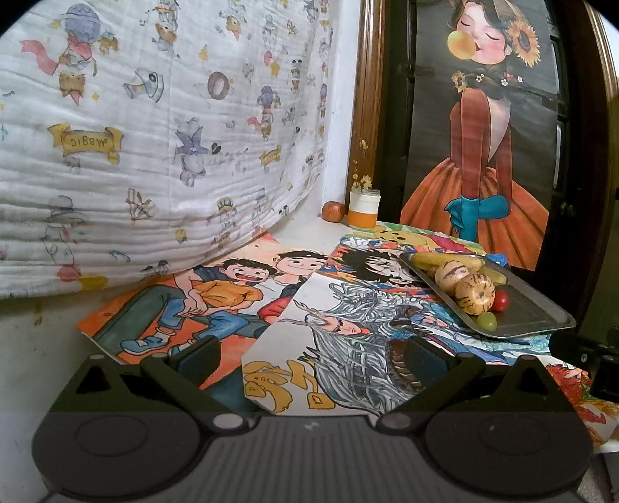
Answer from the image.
1. How much more remote from the camera is the small reddish apple-like fruit at <333, 211> than the metal tray at <533, 310>? Reply in plain English.
Around 17.5 in deeper.
2. How much more remote from the camera is the green grape at <487, 321> than pixel <120, 59>? Reply in plain English.
Around 4.6 in deeper.
3. How much more remote from the camera is the white-and-orange jar at <363, 209> than the printed quilt at <155, 136>? Reply in plain English.
Around 19.7 in deeper.
4. How much more remote from the camera is pixel <412, 137> than pixel <378, 77>? Reply in plain English.
Around 8.1 in deeper.
5. I want to know how far pixel <340, 361> is from the camera. Reply in plain English.
Roughly 8.2 in from the viewpoint.
